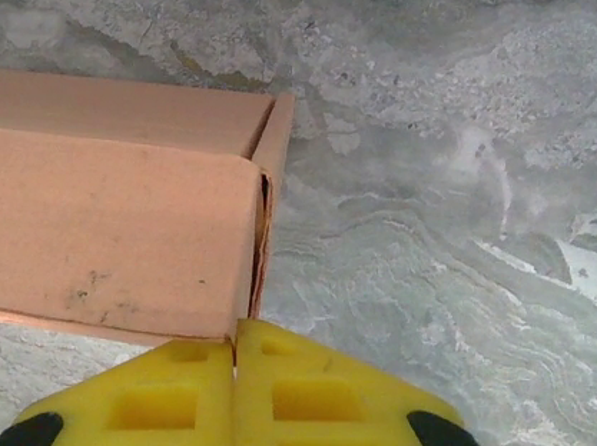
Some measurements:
- left or right from the fingertips to the cardboard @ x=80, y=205: Left.
- the cardboard approach-axis distance ahead of gripper: 1cm.
